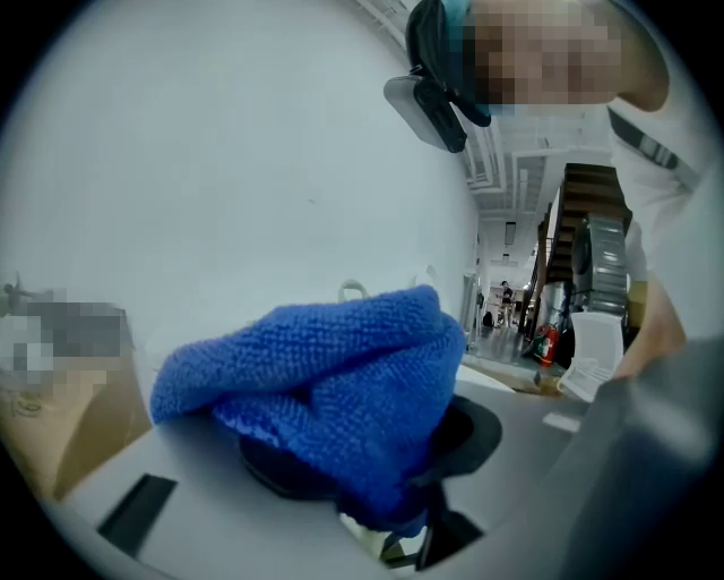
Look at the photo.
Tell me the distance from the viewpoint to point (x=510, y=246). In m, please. 3.743m
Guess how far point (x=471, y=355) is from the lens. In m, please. 1.666m
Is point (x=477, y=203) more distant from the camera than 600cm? no
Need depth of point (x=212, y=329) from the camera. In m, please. 0.316m
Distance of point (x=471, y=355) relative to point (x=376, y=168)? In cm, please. 199.6cm
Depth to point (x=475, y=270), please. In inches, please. 73.9in
